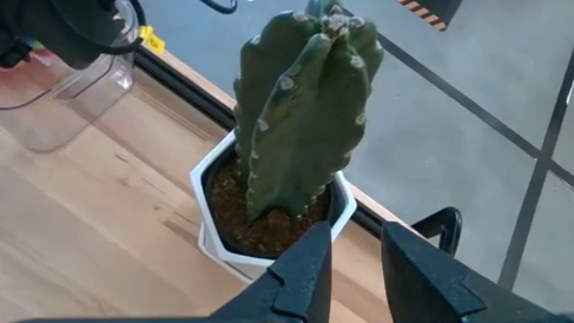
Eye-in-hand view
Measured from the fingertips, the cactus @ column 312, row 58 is 67 mm away.
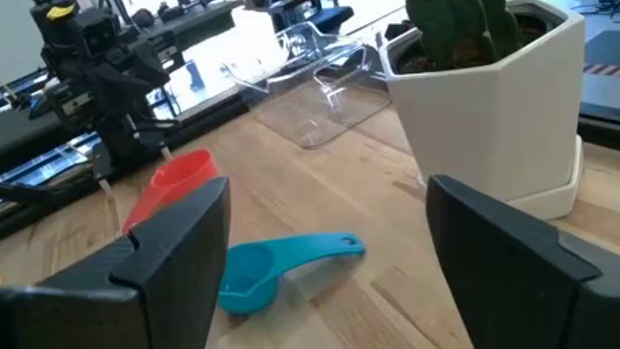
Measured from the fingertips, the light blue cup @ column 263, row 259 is 282 mm away.
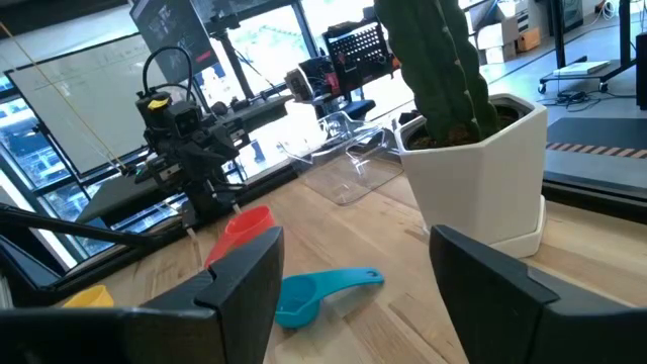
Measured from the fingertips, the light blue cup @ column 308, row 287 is 282 mm away.
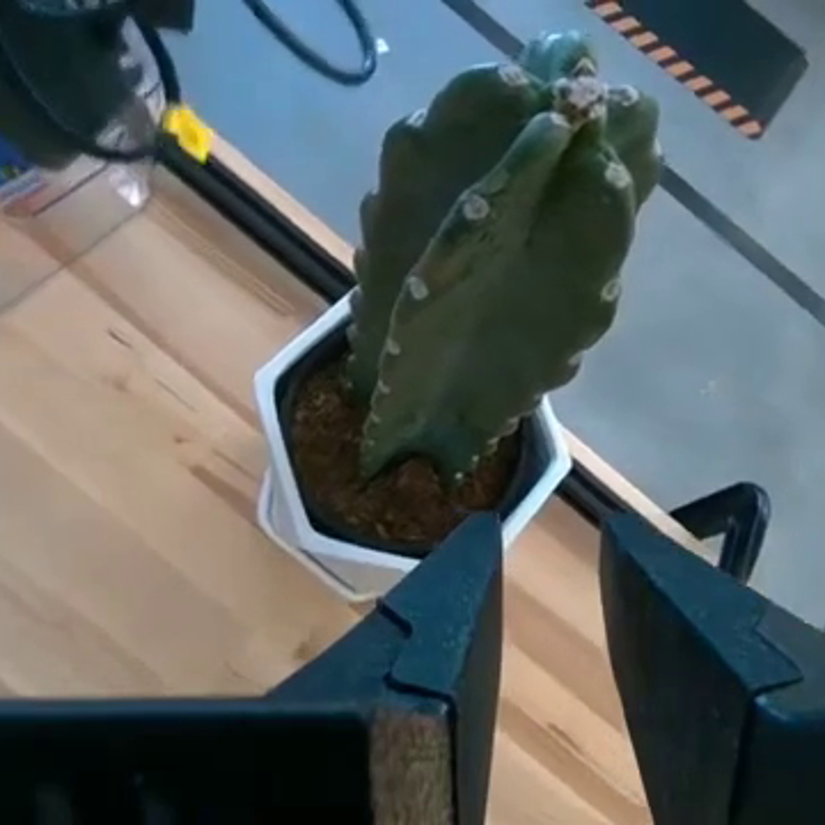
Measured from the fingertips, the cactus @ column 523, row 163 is 69 mm away.
